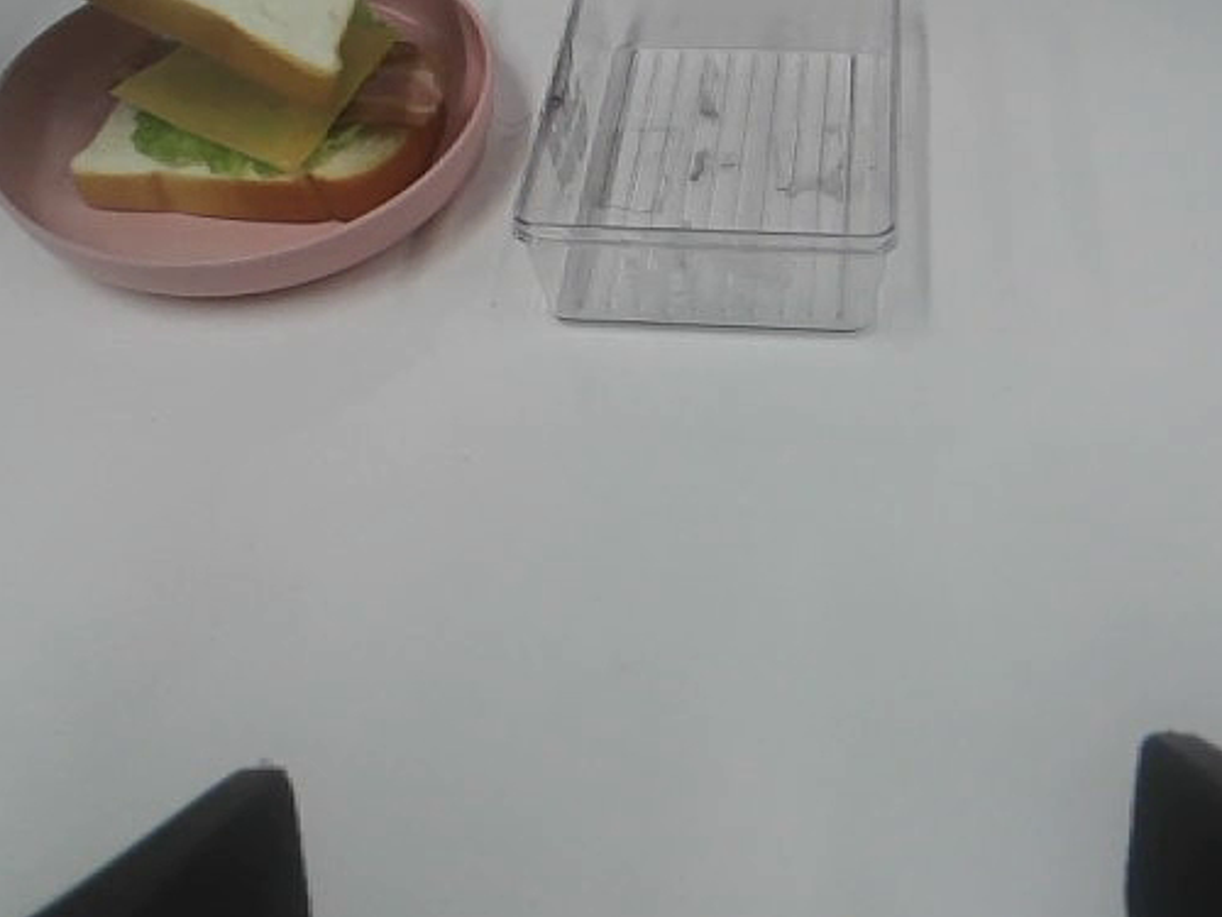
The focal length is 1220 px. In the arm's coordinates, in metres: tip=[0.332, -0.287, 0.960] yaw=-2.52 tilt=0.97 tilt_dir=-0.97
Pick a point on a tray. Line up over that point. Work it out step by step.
Tray: at (714, 147)
Where the gripper would land: below the picture
Offset right in the picture ≈ 0.021 m
Offset up in the picture ≈ 0.373 m
Picture right, in the arm's axes = (cos(yaw), sin(yaw)) = (cos(-2.52), sin(-2.52)) = (-0.813, -0.582)
Picture up, in the arm's axes = (-sin(yaw), cos(yaw)) = (0.582, -0.813)
Move = offset right × picture right + offset up × picture up = 0.021 × (-0.813, -0.582) + 0.373 × (0.582, -0.813) = (0.200, -0.315) m
Target = tip + move = (0.332, -0.287) + (0.200, -0.315) = (0.532, -0.602) m
Length of the move = √(0.200² + (-0.315)²) = 0.373 m
Already lined up (within 0.02 m)? 0.373 ≥ 0.02, so no
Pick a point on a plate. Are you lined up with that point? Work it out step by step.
Plate: at (238, 250)
Where the gripper would land: below the picture
Offset right in the picture ≈ -0.165 m
Offset up in the picture ≈ 0.315 m
Picture right, in the arm's axes = (cos(yaw), sin(yaw)) = (cos(-2.52), sin(-2.52)) = (-0.813, -0.582)
Picture up, in the arm's axes = (-sin(yaw), cos(yaw)) = (0.582, -0.813)
Move = offset right × picture right + offset up × picture up = -0.165 × (-0.813, -0.582) + 0.315 × (0.582, -0.813) = (0.317, -0.160) m
Target = tip + move = (0.332, -0.287) + (0.317, -0.160) = (0.649, -0.447) m
Length of the move = √(0.317² + (-0.160)²) = 0.355 m
Lined up (within 0.02 m)? 0.355 ≥ 0.02, so no
